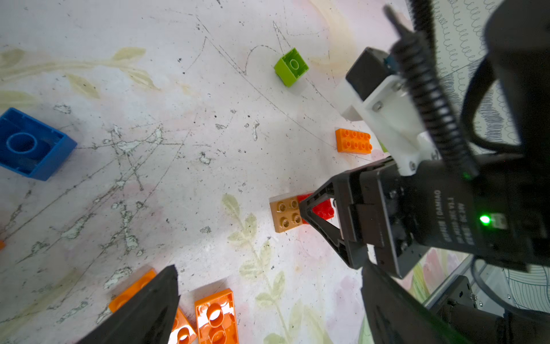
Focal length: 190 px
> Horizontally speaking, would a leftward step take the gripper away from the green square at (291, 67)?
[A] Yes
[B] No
[A]
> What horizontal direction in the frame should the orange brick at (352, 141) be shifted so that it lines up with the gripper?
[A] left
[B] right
[A]
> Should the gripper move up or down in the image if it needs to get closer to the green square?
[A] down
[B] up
[B]
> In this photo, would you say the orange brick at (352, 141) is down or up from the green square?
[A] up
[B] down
[B]
